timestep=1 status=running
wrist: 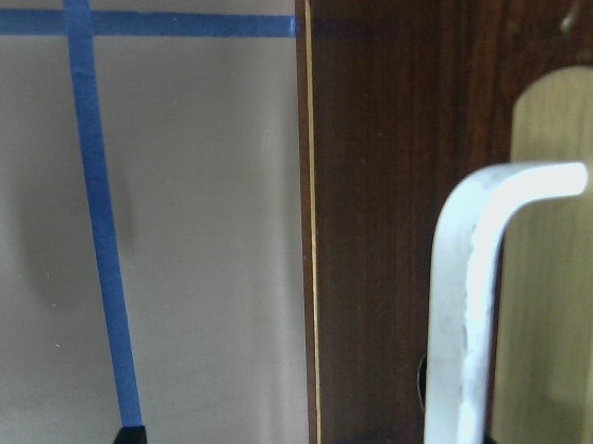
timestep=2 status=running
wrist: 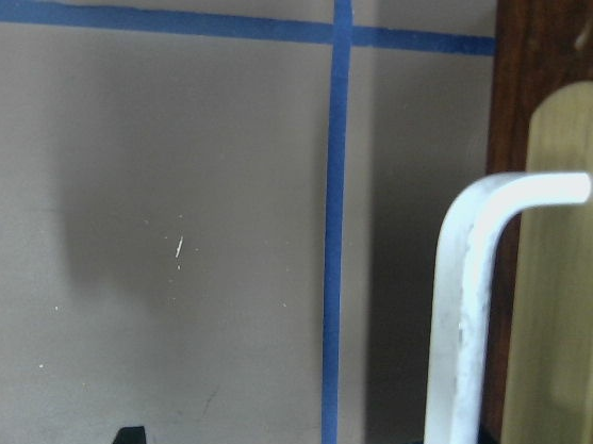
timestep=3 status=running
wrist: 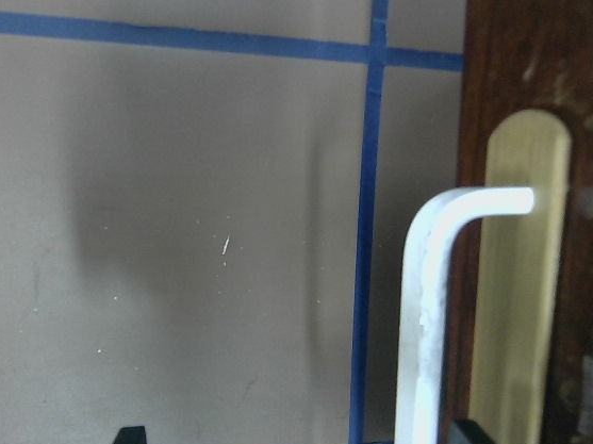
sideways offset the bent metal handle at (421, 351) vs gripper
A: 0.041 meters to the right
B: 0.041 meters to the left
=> A: 0.041 meters to the right
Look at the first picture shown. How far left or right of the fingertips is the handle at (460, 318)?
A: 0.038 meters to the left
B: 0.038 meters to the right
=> B: 0.038 meters to the right
